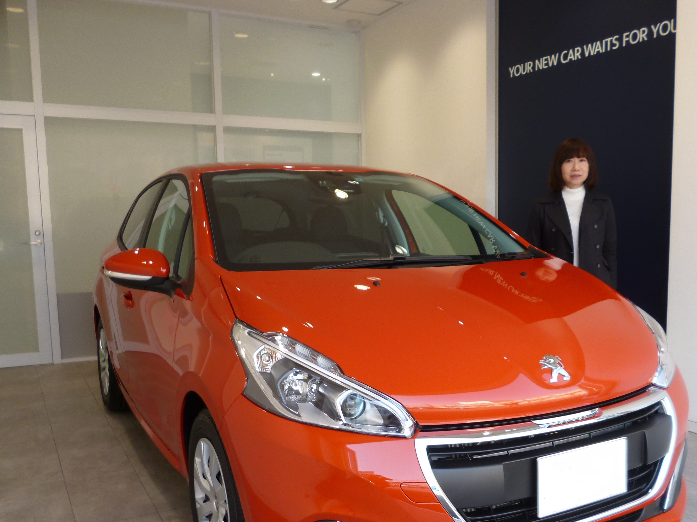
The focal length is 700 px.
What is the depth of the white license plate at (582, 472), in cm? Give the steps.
Edges: (536, 488), (627, 466)
Actual span ≈ 25.7 cm
Span in the image = √((627 − 536)² + (488 − 466)²) = 94 px
Depth = focal length × actual span / span in the image = 700 × 25.7 / 94 = 191.4 cm
